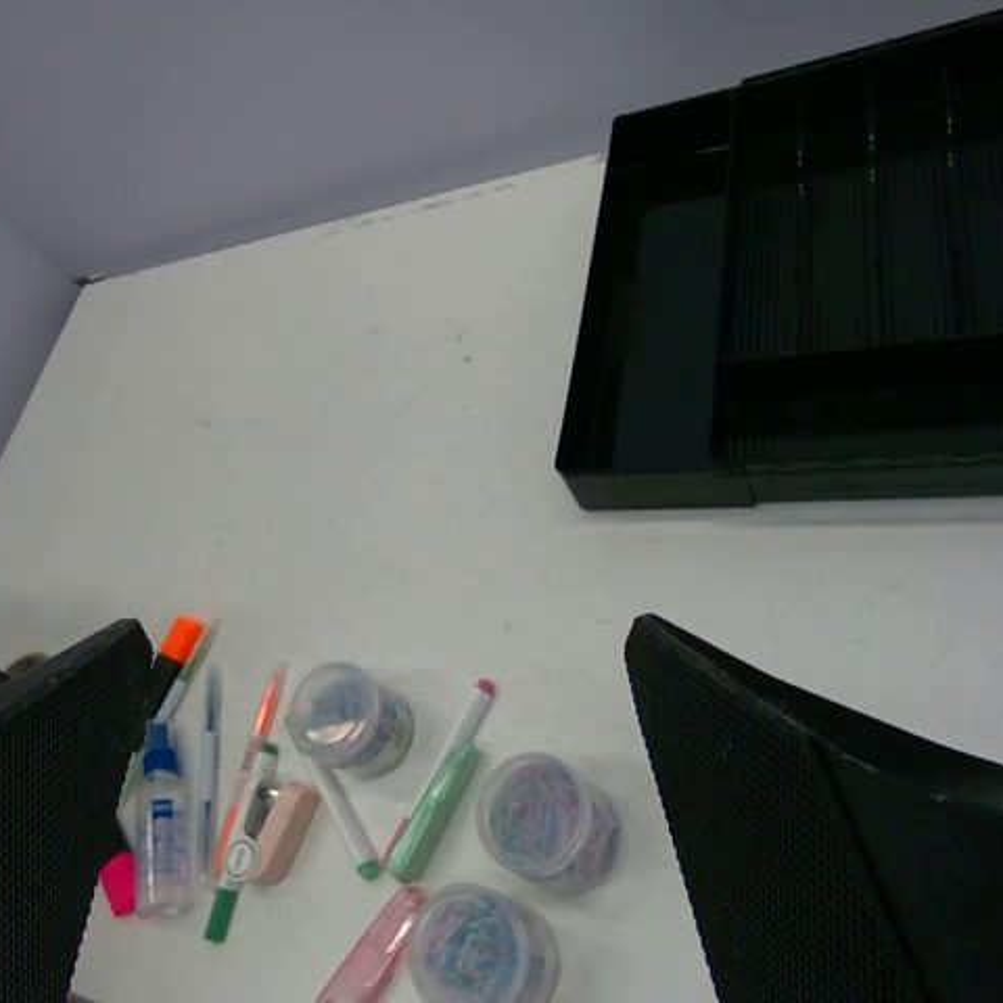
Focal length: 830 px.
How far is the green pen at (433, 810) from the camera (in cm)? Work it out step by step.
True size ≈ 8.2 cm
Edges: (399, 878), (469, 742)
Apparent size = √((469 − 399)² + (878 − 742)²) = 153 px
Depth = focal length × true size / apparent size = 830 × 8.2 / 153 = 44.5 cm
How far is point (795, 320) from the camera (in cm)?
51.2
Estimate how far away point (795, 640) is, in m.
0.43
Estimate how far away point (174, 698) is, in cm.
60.4
